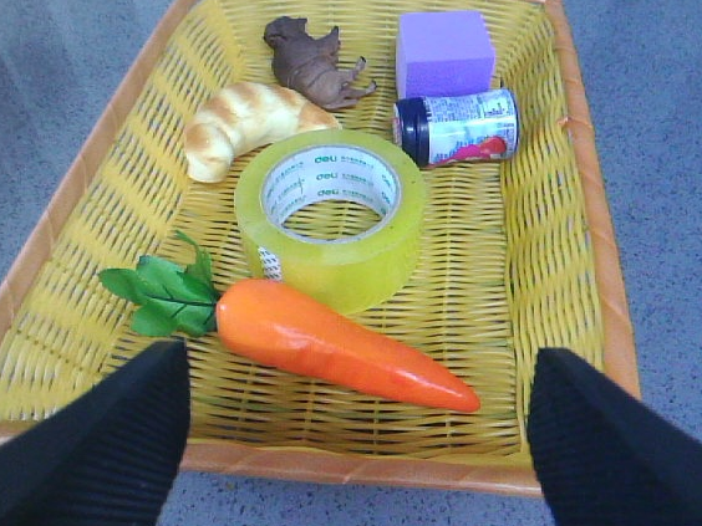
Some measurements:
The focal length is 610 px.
<question>What is the distance between the camera and pixel (x=298, y=391)? Use mm. Reply in plain English.</question>
<answer>It's 323 millimeters away.</answer>
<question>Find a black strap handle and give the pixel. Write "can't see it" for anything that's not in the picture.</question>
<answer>can't see it</answer>
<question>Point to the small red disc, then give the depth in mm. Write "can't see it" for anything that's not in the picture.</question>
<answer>can't see it</answer>
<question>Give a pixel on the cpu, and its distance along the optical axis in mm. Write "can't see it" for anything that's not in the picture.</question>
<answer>can't see it</answer>
<question>Give a pixel on the tape, and its distance along the optical axis in mm. Write "can't see it" for anything that's not in the picture.</question>
<answer>(x=329, y=216), 402 millimeters</answer>
<question>How far away from the viewer does the can sit? Use mm. Reply in plain English. Write "can't see it" for anything that's not in the picture.</question>
<answer>Looks like 393 millimeters.</answer>
